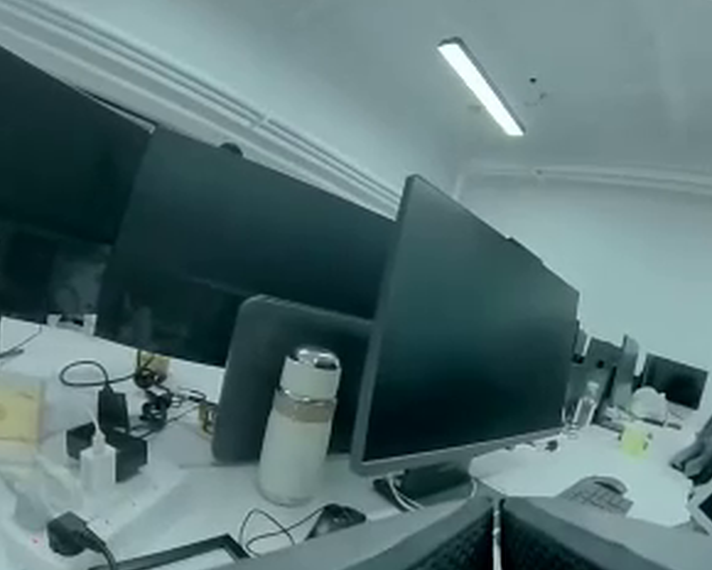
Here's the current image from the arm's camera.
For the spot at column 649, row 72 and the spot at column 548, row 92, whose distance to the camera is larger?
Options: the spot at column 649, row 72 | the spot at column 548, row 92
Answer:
the spot at column 548, row 92
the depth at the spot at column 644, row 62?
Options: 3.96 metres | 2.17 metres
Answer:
2.17 metres
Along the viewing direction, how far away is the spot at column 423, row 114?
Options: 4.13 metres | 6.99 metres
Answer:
4.13 metres
